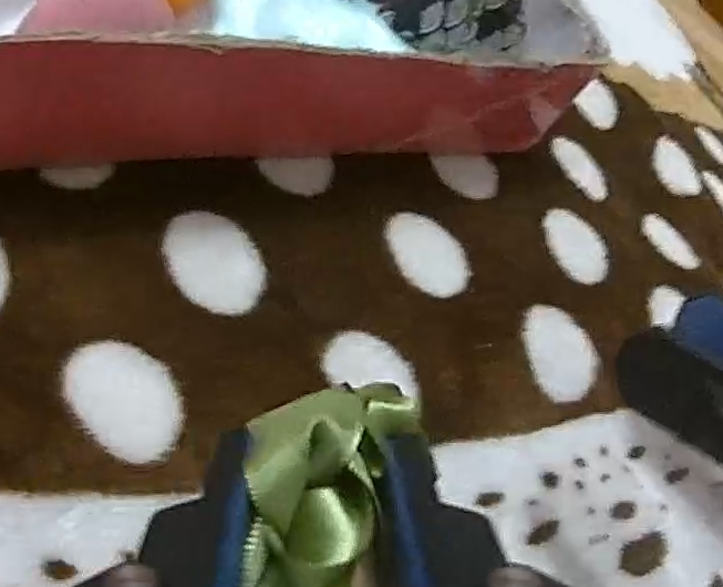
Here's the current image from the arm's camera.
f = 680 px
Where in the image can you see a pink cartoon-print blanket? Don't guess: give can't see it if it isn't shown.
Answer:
can't see it
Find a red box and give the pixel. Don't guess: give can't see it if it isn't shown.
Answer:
120,110
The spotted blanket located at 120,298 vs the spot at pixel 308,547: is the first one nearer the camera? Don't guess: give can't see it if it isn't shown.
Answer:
No
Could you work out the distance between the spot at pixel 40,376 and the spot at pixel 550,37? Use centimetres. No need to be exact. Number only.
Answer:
21
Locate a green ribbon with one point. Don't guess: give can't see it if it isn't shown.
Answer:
324,508
